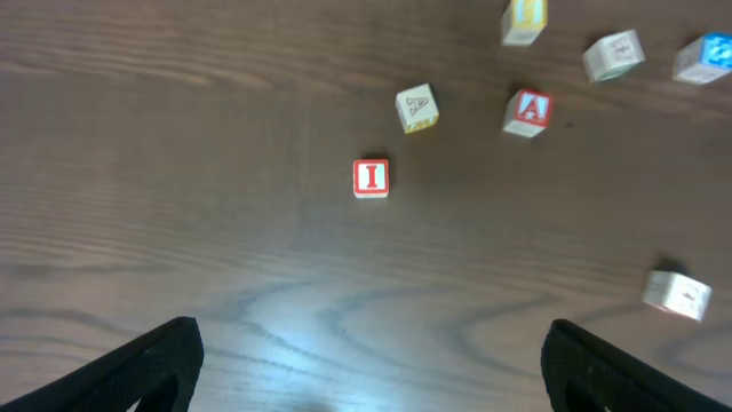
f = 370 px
Question: Is 30 inches more than the distance from the fingertips to the white block at (677, 293)? Return a boolean.
Answer: True

